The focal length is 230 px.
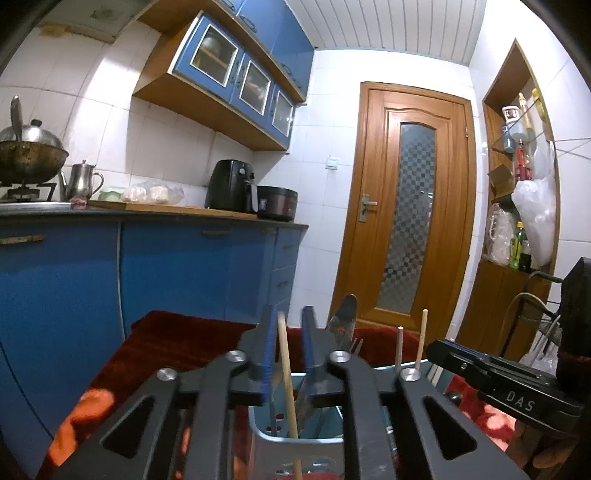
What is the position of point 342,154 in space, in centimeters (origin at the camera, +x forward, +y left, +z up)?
(142.4, -35.3, 67.2)

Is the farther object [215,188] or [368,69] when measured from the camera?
[368,69]

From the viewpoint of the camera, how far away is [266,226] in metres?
1.092

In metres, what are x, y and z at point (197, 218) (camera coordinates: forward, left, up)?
(0.670, 0.292, 0.107)

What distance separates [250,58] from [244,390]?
4.564 ft

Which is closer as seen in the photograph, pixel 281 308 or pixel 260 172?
pixel 281 308

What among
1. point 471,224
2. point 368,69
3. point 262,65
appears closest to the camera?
point 262,65

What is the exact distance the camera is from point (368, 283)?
4.692 ft

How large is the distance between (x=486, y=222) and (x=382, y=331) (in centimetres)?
117.5

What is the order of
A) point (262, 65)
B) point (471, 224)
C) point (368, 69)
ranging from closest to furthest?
point (262, 65) → point (471, 224) → point (368, 69)

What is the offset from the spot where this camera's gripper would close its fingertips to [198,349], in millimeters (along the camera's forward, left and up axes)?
(179, 142, -115)

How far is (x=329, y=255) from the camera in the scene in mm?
1521

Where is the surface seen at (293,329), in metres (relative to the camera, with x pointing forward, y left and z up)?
(0.434, -0.006, -0.152)

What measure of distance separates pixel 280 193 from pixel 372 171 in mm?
623

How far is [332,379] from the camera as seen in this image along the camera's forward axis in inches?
2.77

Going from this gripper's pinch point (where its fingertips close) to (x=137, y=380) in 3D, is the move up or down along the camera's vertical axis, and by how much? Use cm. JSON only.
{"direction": "down", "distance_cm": 12.3}

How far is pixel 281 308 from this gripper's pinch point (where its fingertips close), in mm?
1410

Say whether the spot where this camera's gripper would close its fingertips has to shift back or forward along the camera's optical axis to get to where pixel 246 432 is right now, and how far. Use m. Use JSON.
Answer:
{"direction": "forward", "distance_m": 0.048}

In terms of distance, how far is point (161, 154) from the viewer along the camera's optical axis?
94.1 centimetres

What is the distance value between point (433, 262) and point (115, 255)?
1.563m

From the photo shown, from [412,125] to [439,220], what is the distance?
672mm

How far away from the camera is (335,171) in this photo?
1456mm

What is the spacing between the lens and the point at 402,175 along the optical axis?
129.6 cm

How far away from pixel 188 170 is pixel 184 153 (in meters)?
0.106

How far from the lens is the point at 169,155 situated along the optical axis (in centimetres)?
99.3

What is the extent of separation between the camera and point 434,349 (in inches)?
5.57
